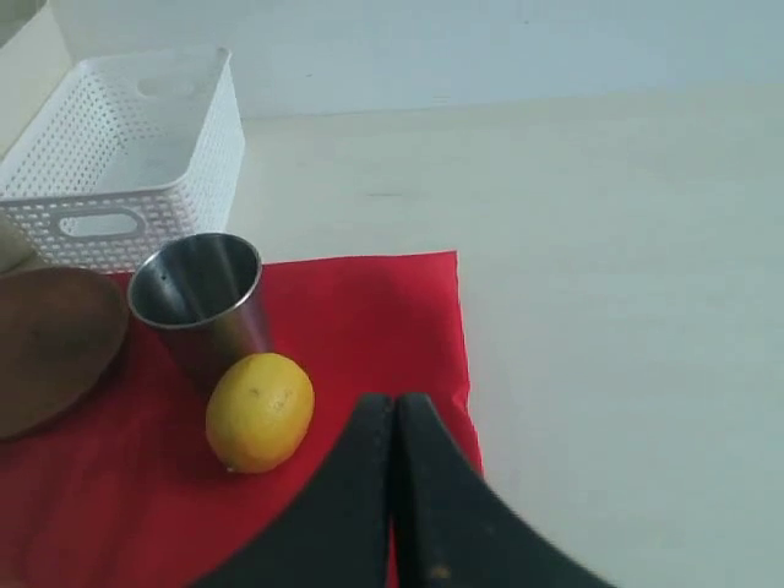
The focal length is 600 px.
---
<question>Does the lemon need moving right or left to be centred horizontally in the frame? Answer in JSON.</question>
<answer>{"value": "right"}</answer>
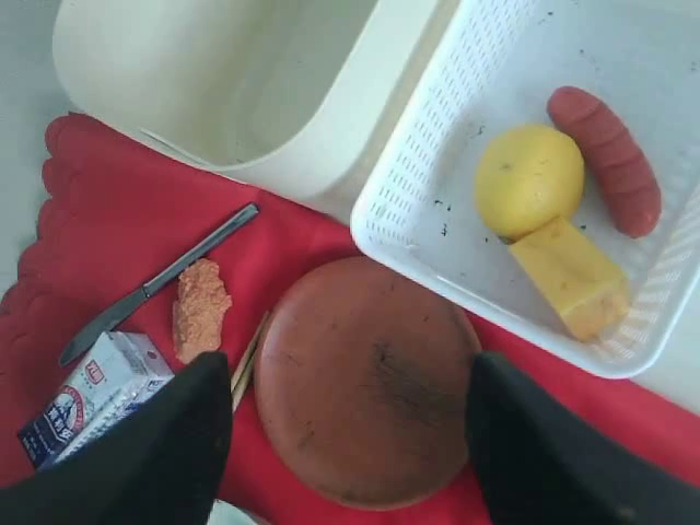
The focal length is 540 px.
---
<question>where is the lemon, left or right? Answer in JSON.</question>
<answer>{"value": "right"}</answer>
